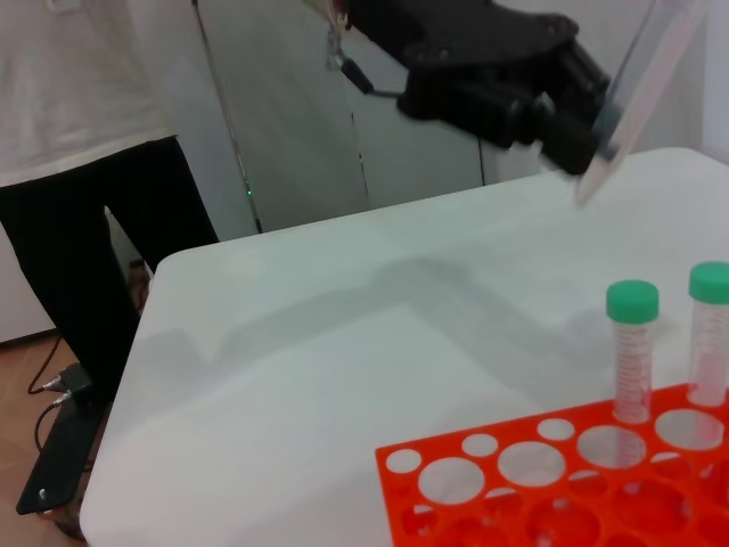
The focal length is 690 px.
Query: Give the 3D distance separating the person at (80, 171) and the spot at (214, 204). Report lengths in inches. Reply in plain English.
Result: The person at (80, 171) and the spot at (214, 204) sit about 24in from each other.
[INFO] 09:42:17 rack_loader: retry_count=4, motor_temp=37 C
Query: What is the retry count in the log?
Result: 4 retries
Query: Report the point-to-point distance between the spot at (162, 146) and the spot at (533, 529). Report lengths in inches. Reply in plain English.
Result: The spot at (533, 529) lies at a distance from the spot at (162, 146) of about 45in.
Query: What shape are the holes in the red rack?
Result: The holes in the rack are round.
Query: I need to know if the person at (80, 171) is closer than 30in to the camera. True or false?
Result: false
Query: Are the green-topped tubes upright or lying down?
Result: The green-topped tubes are standing upright.
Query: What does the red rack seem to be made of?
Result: The red rack seems to be made of plastic.
